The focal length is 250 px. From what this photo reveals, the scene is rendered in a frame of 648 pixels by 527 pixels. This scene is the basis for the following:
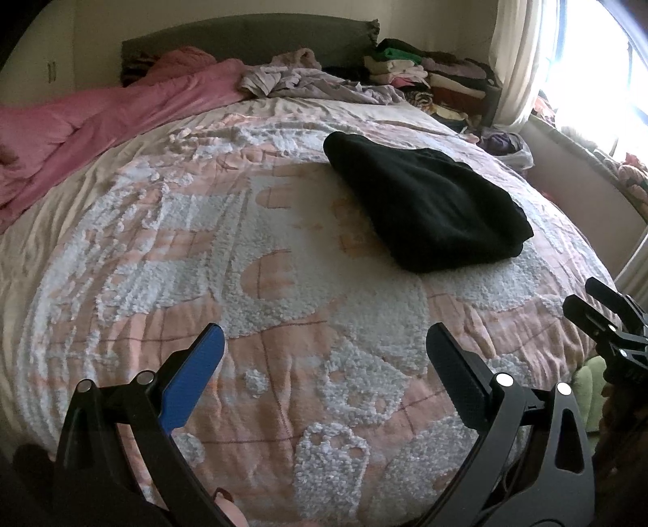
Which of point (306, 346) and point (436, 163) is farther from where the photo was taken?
point (436, 163)

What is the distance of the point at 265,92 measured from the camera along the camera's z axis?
0.81 meters

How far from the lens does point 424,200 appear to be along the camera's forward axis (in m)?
0.21

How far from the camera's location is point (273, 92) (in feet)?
2.76

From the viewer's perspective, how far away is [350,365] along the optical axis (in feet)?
0.51

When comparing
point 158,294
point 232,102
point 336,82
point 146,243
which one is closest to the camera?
point 158,294

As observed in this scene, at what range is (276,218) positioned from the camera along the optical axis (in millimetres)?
261

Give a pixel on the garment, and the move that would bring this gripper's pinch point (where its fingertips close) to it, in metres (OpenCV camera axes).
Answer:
(425,211), offset (0.089, -0.076, 0.072)

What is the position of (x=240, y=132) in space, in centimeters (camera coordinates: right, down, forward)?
(-16.5, -25.2, 43.6)

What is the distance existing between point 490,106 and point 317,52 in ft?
4.57

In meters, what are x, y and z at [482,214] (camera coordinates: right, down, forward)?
(0.170, -0.047, 0.225)

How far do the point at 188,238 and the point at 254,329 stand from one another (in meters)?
0.13

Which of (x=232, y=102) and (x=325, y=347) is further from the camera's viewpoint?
(x=232, y=102)

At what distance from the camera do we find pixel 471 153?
1.845ft

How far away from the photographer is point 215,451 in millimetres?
110

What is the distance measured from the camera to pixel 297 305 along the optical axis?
184 millimetres

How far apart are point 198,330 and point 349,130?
0.51 meters

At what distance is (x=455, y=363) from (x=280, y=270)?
0.16m
